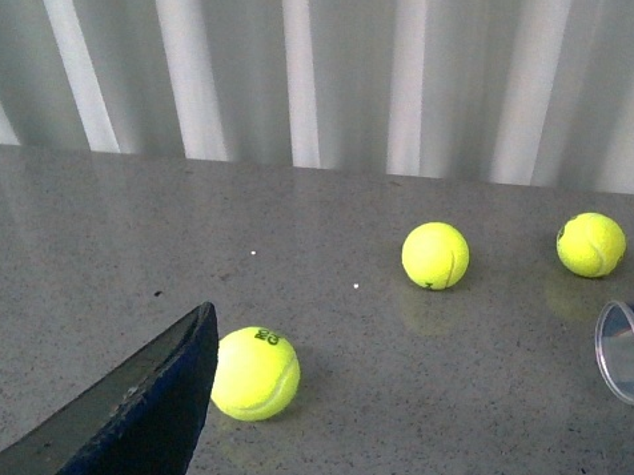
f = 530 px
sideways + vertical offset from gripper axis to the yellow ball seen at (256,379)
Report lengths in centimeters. The alignment correction needed for the yellow ball seen at (256,379) in the gripper frame is 9.4 cm left and 20.9 cm down.
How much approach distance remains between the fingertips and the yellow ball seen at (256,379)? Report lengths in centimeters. About 18.0 cm.
